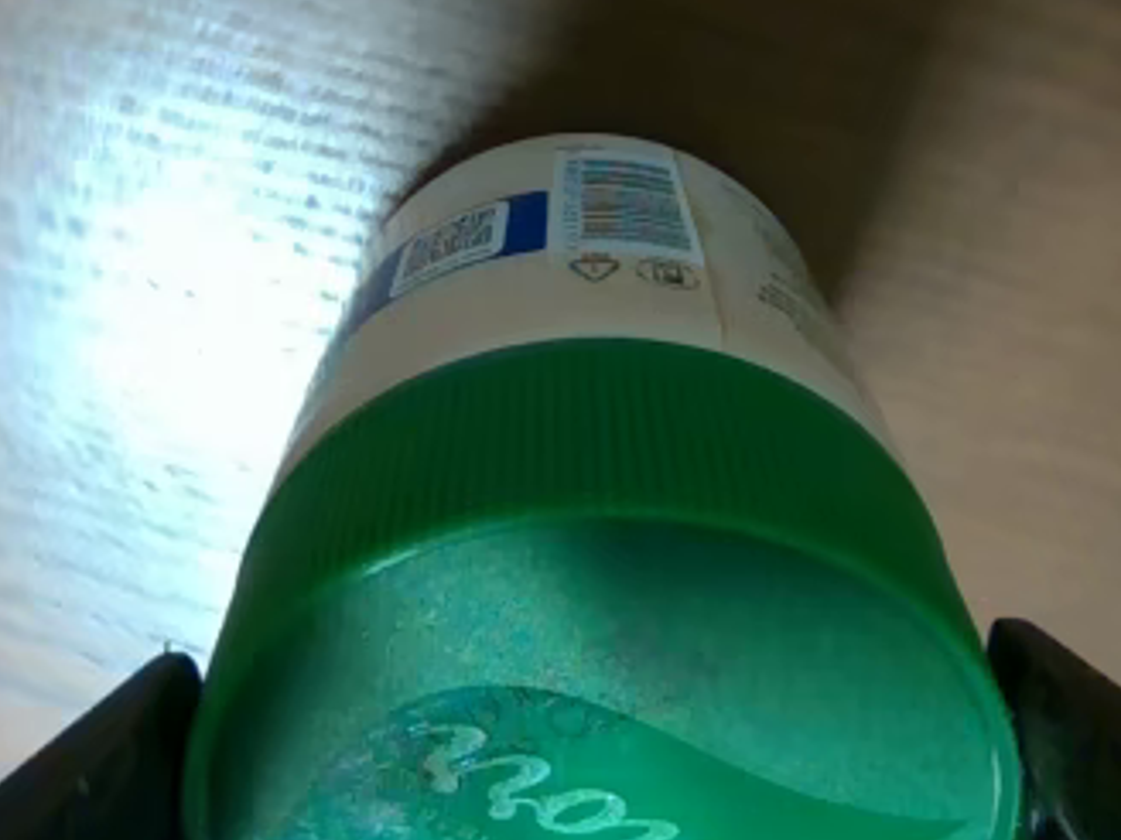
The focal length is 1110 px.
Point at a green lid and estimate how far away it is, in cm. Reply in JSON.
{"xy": [599, 718], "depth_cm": 8.1}
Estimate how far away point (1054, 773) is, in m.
0.079
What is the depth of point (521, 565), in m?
0.076
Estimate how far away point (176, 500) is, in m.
0.173
